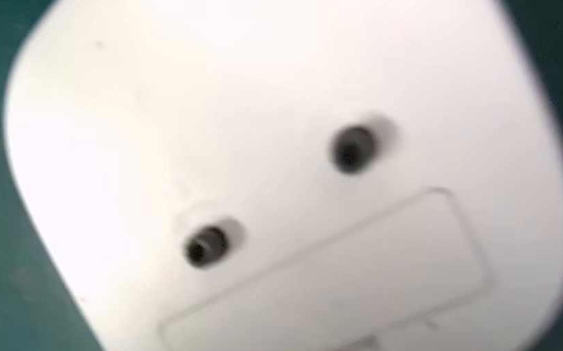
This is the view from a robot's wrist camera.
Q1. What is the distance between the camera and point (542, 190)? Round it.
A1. 0.08m

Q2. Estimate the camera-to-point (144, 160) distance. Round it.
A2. 0.08m

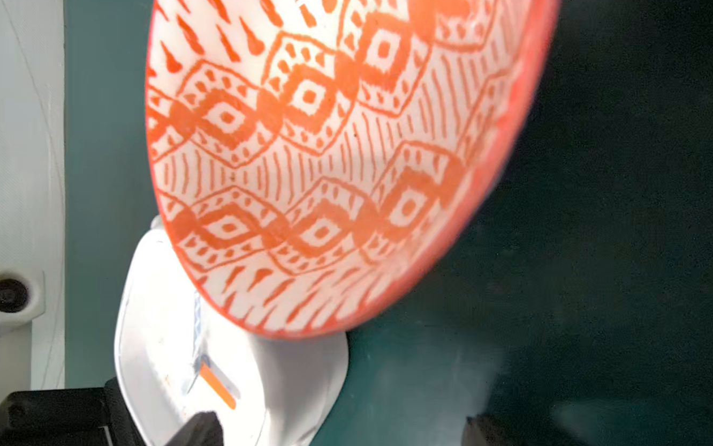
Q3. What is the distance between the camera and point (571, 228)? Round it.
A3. 0.10m

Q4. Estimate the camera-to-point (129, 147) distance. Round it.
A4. 0.27m

